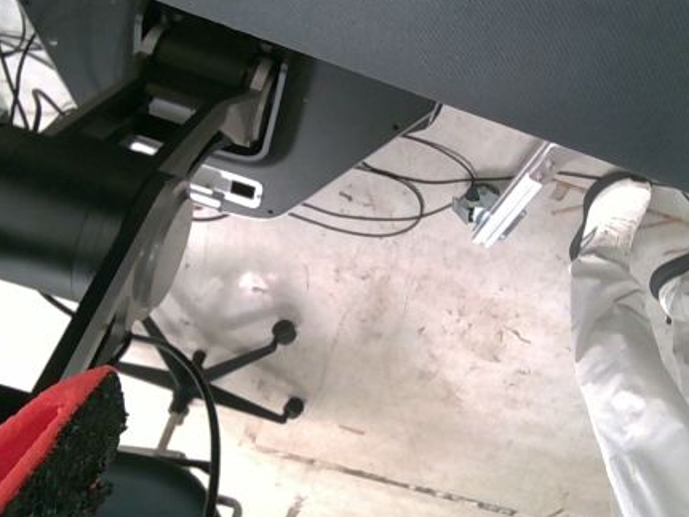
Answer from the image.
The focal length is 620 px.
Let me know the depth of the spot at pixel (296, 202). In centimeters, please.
103.6 cm, roughly.
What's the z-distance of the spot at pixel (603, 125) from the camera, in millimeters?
Roughly 188 mm.
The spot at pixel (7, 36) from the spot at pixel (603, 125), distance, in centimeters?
Just about 140.0 cm.
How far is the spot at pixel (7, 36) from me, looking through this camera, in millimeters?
That's 1276 mm.
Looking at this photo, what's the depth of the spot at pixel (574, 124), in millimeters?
Close to 189 mm.
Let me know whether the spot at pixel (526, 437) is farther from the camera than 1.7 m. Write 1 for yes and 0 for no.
1
